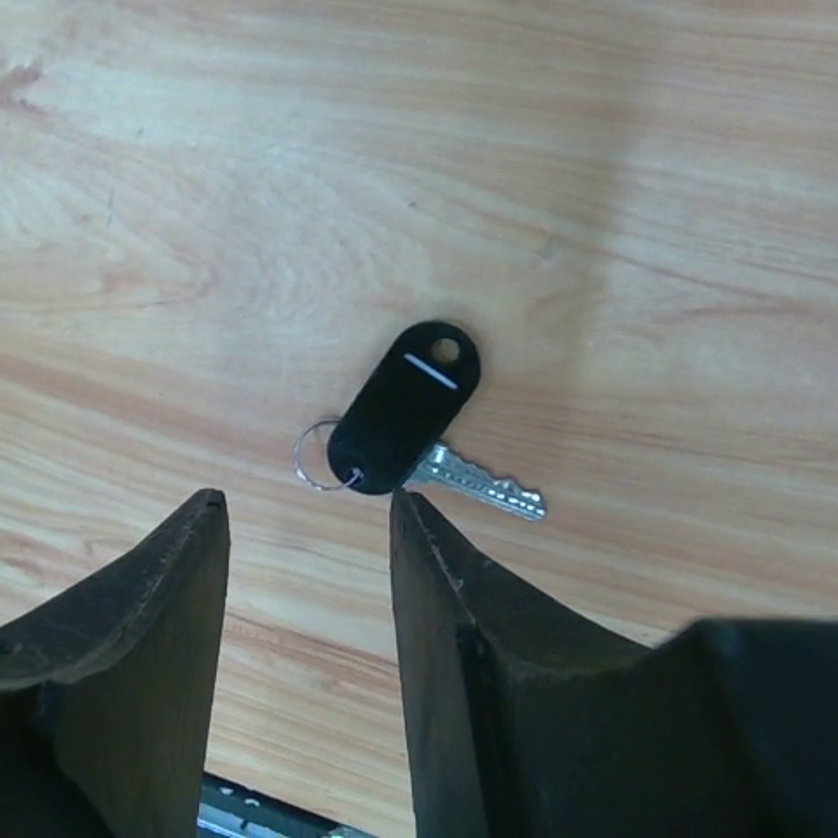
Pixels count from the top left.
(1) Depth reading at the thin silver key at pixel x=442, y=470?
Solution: 18.6 centimeters.
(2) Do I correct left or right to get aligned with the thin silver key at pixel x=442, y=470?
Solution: Right.
